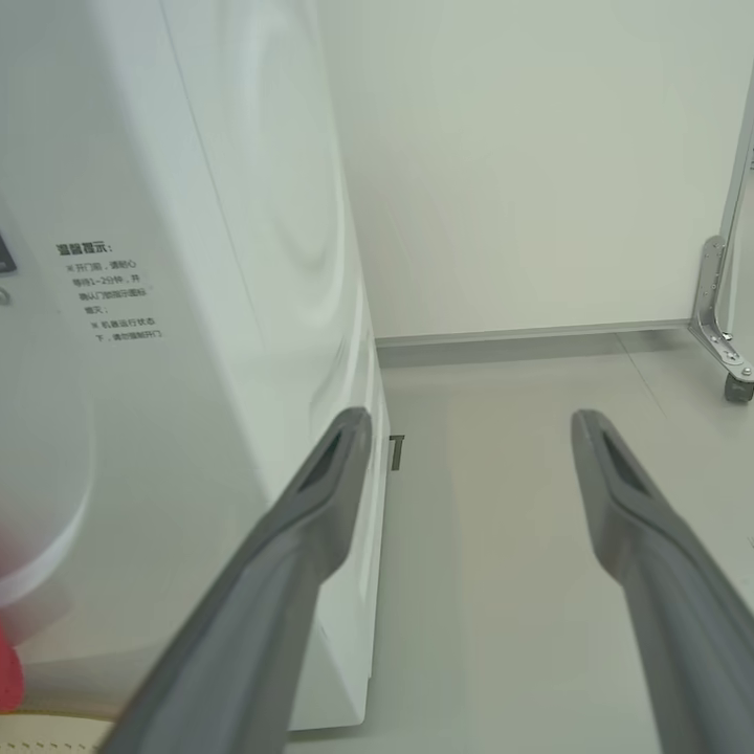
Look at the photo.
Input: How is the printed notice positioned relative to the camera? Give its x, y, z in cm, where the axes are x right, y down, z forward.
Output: (-14.5, -6.2, 21.2)
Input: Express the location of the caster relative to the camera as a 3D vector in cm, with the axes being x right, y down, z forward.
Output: (49.9, -5.1, 88.1)
